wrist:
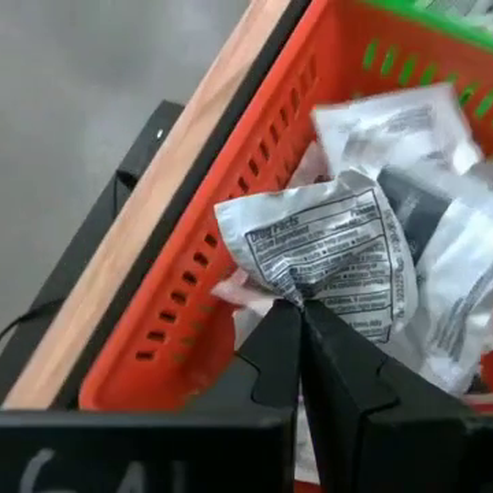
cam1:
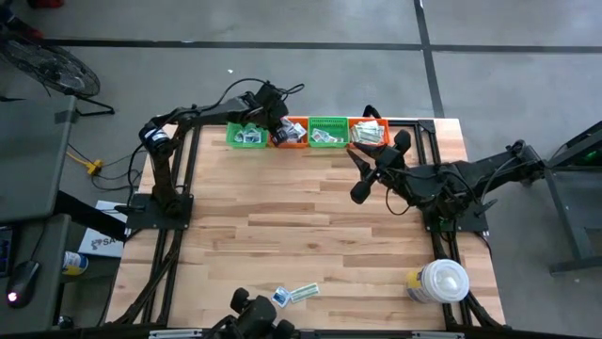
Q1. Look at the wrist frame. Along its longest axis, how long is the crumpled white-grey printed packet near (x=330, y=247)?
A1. approx. 45 millimeters

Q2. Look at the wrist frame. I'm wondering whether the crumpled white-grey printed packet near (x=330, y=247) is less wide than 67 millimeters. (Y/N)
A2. Y

